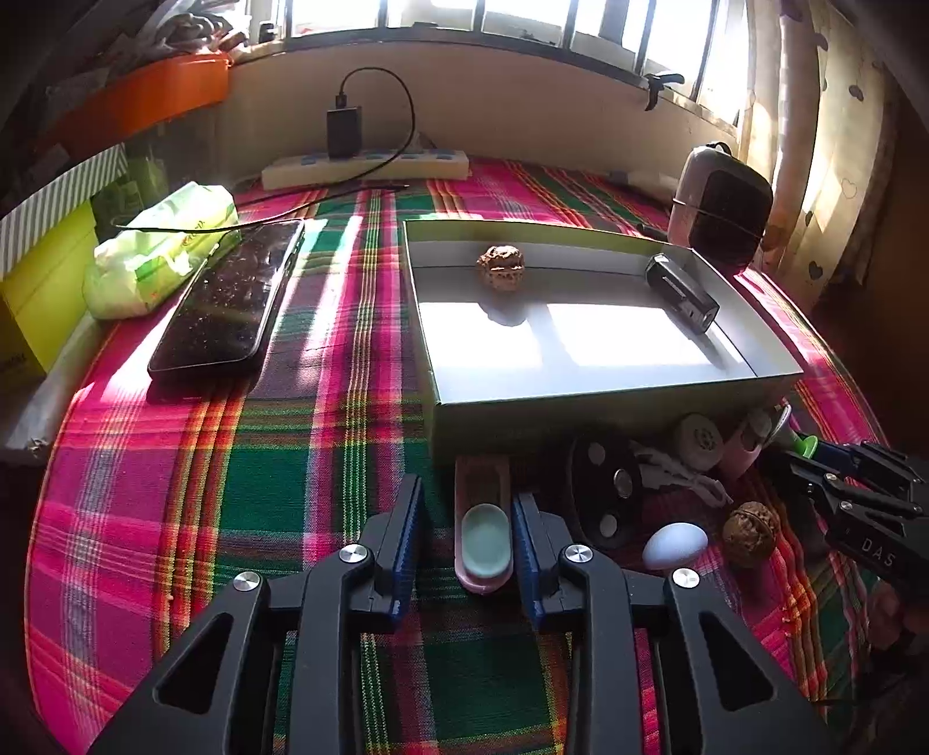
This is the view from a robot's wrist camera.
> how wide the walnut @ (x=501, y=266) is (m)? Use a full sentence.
The width of the walnut @ (x=501, y=266) is 0.028 m.
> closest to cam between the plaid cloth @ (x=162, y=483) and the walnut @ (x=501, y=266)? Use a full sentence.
Of the plaid cloth @ (x=162, y=483) and the walnut @ (x=501, y=266), the camera is closer to the plaid cloth.
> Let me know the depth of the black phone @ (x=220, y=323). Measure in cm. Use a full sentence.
The distance from the camera to the black phone @ (x=220, y=323) is 16.3 cm.
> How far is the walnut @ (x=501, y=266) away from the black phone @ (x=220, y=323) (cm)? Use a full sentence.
The Euclidean distance from the walnut @ (x=501, y=266) to the black phone @ (x=220, y=323) measures 16.5 cm.
